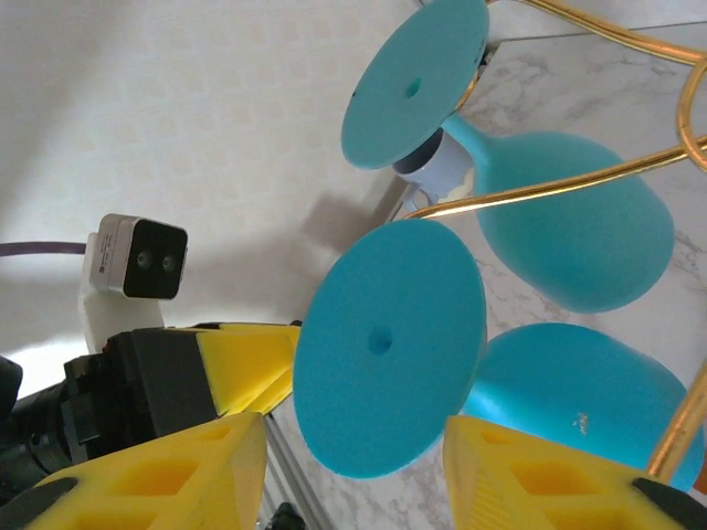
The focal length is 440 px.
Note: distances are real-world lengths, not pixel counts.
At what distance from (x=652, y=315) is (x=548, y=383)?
290 millimetres

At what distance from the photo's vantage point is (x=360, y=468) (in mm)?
111

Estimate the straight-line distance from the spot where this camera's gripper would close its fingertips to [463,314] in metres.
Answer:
0.04

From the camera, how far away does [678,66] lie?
454 millimetres

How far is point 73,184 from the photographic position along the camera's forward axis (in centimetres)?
52.7

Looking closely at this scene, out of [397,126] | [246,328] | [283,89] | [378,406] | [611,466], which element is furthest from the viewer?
[283,89]

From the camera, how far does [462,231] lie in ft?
1.91

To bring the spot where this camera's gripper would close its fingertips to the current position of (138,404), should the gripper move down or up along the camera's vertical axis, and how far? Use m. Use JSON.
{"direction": "down", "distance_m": 0.024}

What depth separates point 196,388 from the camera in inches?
7.08

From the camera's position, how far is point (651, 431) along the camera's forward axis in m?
0.16

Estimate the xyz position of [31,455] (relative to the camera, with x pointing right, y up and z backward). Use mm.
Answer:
(-166, -96, -222)

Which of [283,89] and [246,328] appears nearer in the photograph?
[246,328]

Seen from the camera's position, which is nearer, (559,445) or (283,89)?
(559,445)

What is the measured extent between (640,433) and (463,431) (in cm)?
12.3

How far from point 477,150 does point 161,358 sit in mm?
168

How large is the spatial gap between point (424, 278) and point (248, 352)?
98 millimetres

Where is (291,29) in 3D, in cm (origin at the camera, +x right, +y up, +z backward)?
(-8.5, 33.0, -59.4)

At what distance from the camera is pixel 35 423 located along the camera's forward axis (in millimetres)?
223

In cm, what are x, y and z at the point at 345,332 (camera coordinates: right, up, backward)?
(-0.3, -2.0, -13.8)

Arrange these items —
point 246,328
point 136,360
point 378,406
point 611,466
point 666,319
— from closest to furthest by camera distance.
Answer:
point 611,466 → point 378,406 → point 136,360 → point 246,328 → point 666,319

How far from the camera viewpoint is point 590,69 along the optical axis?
0.53 metres

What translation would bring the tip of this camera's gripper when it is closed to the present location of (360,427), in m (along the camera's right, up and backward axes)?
(0.001, -0.007, -0.024)

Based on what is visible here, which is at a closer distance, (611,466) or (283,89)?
(611,466)

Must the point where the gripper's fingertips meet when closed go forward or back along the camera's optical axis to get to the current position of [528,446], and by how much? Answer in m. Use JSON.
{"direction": "back", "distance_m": 0.019}

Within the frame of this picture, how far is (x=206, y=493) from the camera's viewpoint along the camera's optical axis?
61 millimetres

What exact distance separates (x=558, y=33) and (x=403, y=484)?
62.1 cm

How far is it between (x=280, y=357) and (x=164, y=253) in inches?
3.76
